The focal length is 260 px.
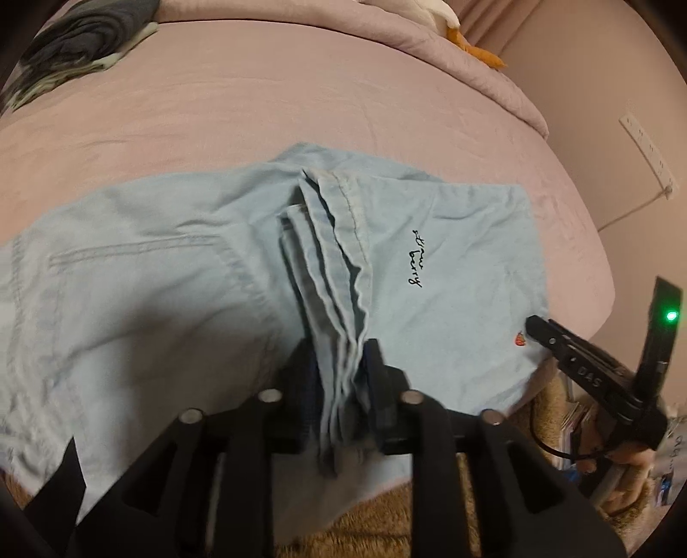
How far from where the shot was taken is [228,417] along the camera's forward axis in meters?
0.069

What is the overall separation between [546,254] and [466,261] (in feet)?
0.675

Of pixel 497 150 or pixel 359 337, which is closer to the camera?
pixel 359 337

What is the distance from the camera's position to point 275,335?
114 mm

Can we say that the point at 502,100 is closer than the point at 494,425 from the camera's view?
No

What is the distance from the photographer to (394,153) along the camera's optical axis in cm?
21.9

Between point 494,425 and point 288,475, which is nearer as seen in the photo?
point 494,425

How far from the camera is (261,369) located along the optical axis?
10.5 centimetres

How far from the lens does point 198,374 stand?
0.093m

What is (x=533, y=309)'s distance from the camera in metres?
0.204

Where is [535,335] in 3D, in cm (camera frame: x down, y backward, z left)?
(4.6, -17.9, -16.4)

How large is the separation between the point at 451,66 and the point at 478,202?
551 millimetres

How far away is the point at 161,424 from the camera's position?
81mm

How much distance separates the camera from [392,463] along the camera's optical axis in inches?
4.45

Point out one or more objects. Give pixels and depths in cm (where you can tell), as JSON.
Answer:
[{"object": "stacked leg hems", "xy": [339, 275], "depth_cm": 12.2}, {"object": "pink bed", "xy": [300, 107], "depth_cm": 20.3}, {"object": "brown rug", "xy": [386, 515]}, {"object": "strawberry", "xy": [520, 339], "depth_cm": 18.2}]

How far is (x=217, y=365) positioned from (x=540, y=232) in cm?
39.6

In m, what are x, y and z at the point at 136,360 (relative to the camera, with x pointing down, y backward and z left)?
(0.034, -0.084, 0.089)

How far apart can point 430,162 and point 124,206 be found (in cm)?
25.7
